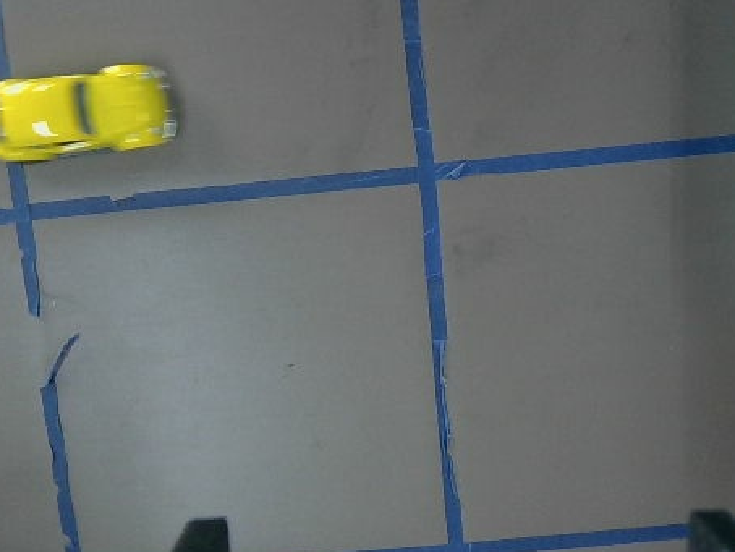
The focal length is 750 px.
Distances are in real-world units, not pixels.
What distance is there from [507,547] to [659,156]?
10.40 inches

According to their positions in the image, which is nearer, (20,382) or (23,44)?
(23,44)

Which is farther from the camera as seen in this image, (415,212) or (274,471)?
(274,471)

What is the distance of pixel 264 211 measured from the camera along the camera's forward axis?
1.508 ft

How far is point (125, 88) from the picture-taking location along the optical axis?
16.97 inches

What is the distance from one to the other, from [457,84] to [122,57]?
0.654 ft

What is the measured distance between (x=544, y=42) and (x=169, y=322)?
0.930 ft

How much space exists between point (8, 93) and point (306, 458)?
10.99 inches

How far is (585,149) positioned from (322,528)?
290 millimetres

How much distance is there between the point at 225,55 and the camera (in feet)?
1.466

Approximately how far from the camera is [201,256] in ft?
1.530

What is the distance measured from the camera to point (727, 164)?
44.0cm

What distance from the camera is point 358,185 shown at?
454 mm

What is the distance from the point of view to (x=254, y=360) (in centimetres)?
47.5

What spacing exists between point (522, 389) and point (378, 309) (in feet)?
0.338

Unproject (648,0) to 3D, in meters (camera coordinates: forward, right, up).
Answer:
(0.428, 0.163, 0.160)

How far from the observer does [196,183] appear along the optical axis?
460 mm

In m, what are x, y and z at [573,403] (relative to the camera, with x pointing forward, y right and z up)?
(0.468, 0.129, -0.080)

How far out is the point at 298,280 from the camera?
0.465 metres

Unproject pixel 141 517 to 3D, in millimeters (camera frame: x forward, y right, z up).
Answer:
(495, -145, -155)
